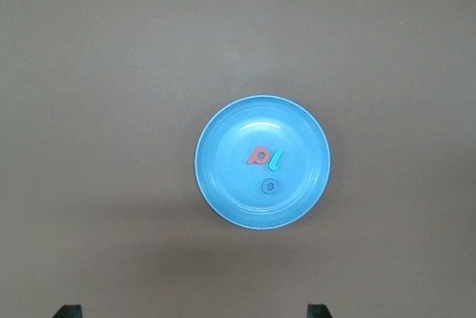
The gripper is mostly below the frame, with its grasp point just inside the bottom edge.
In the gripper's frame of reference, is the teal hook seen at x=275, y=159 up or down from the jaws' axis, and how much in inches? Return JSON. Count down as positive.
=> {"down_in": -1.6}
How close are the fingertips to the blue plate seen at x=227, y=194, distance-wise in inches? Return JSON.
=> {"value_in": 16.2}
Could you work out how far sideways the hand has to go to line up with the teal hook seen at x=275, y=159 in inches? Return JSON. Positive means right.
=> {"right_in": 3.6}
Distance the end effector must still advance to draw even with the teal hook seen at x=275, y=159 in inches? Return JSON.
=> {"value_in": 16.1}
